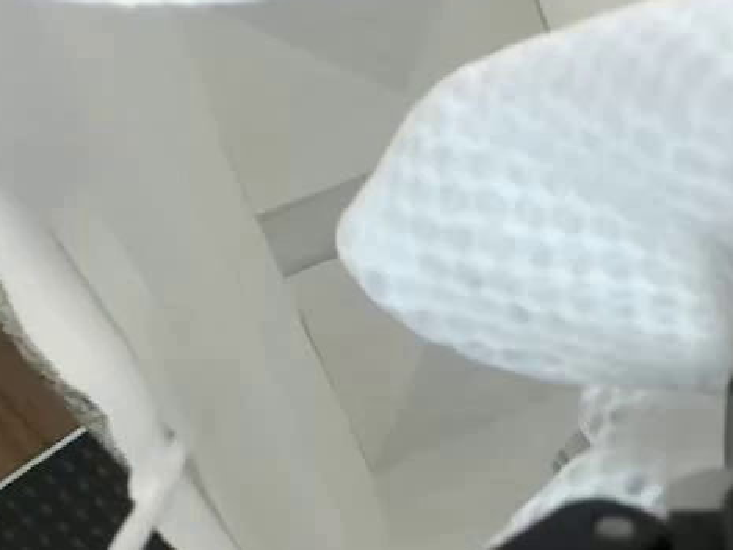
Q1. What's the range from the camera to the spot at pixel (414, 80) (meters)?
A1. 0.483m

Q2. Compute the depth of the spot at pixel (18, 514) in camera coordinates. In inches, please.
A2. 54.4in

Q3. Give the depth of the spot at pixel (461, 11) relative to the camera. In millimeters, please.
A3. 481mm

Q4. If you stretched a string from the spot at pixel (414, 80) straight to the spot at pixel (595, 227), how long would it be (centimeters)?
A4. 32.6cm

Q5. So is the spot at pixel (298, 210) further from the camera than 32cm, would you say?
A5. Yes

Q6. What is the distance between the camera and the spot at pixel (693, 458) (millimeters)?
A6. 156mm

